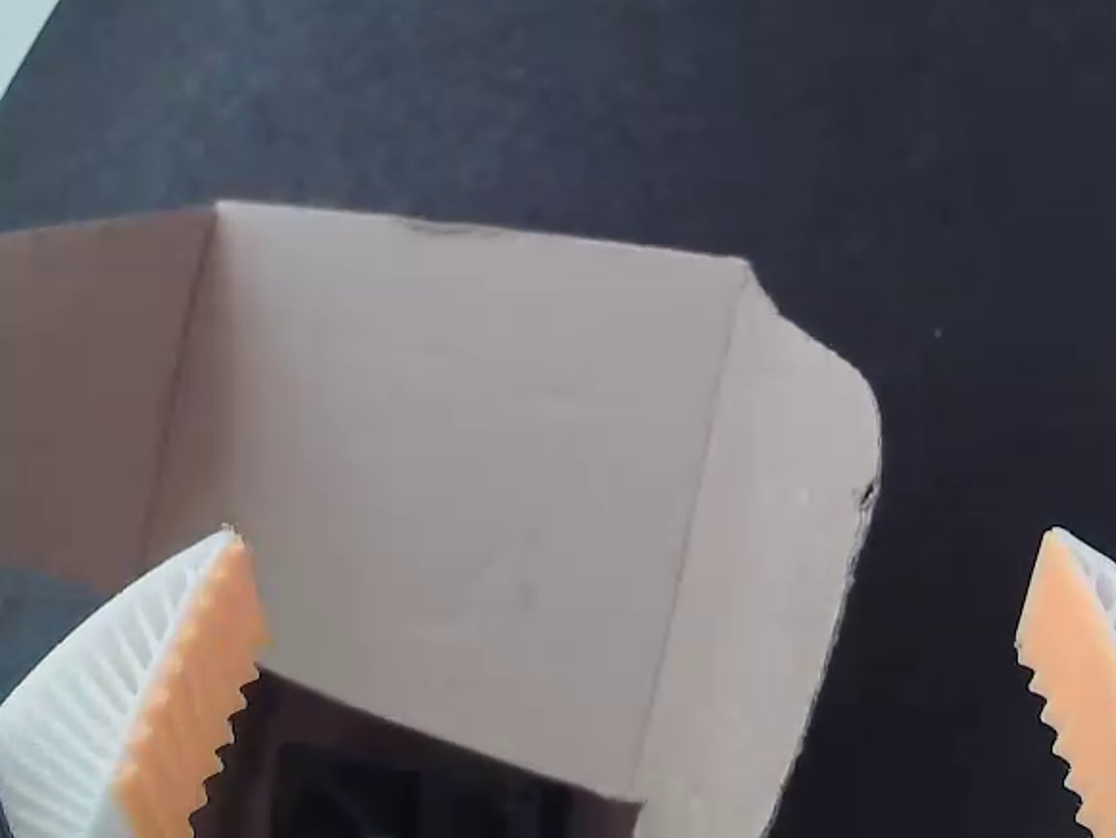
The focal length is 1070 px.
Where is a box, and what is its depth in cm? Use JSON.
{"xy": [544, 481], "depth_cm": 24.7}
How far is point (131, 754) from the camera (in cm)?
8.9
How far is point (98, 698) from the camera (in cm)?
9.5
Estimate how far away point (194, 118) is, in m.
0.483
